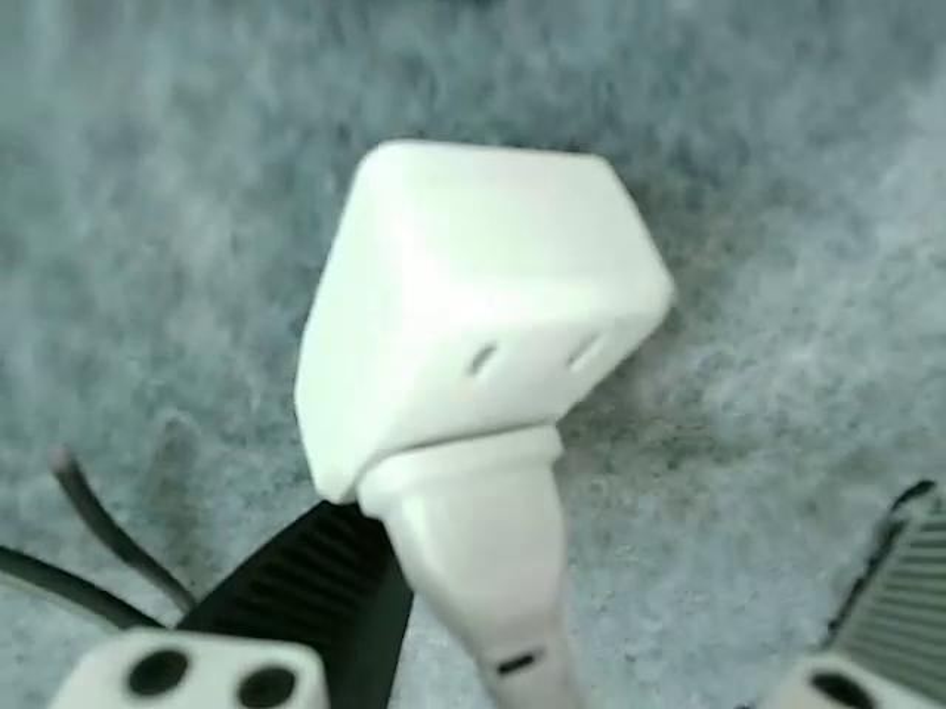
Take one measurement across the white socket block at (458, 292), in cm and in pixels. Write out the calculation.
Real size ≈ 3.7 cm
Edges: (401, 140), (511, 429)
Apparent size = sqrt((511 - 401)^2 + (429 - 140)^2) = 309 px
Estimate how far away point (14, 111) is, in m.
0.074
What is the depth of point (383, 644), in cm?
9.4
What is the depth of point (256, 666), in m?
0.071
